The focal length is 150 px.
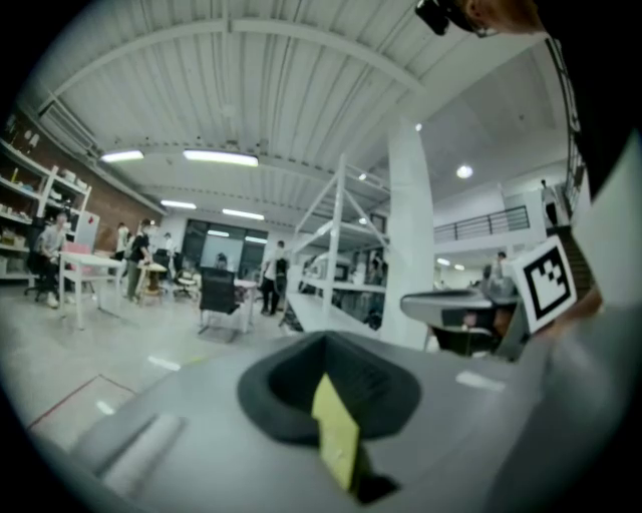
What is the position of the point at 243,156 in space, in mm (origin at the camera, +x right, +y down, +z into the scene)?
(-1060, -1357, 1698)

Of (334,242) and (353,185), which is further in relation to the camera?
(353,185)

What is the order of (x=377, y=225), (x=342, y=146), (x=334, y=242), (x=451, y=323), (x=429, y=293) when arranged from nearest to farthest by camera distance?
1. (x=451, y=323)
2. (x=429, y=293)
3. (x=334, y=242)
4. (x=342, y=146)
5. (x=377, y=225)

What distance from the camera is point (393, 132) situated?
3.605 feet

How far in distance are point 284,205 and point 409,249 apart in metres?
3.799

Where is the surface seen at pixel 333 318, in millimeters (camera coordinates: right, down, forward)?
(126, 646, 1511)

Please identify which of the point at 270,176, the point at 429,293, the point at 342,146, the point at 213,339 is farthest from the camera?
the point at 270,176

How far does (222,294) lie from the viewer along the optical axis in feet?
5.545

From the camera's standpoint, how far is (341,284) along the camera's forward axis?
953mm

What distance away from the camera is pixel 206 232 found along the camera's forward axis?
164.44 inches

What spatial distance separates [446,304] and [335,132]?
2.238 m

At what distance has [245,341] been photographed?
5.764ft

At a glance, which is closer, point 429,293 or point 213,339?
point 429,293

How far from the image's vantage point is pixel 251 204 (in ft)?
12.661

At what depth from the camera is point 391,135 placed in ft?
3.685

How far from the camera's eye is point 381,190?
1.189 meters

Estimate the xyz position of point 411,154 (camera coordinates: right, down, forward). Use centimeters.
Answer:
(71.3, -80.7, 95.7)

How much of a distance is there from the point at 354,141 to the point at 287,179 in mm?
1564

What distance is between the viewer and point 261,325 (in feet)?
7.945

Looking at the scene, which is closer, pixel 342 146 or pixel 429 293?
pixel 429 293

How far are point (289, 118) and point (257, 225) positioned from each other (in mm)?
3646

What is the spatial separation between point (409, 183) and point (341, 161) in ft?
1.724

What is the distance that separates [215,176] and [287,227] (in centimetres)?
263.7
